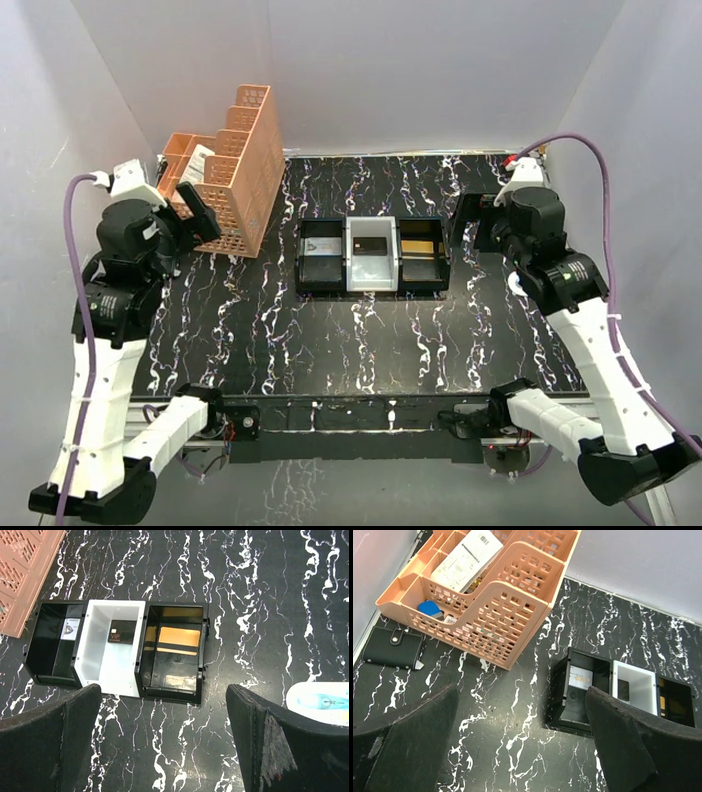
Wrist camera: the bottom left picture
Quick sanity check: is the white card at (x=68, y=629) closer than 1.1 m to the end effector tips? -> Yes.
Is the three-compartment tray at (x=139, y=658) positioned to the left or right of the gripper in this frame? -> Left.
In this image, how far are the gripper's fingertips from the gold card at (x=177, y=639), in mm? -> ~314 mm.
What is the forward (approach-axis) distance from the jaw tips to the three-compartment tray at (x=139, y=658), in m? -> ~0.169 m.
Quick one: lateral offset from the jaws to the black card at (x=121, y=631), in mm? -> 108 mm to the left.
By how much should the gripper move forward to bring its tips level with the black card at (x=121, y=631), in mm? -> ~281 mm.
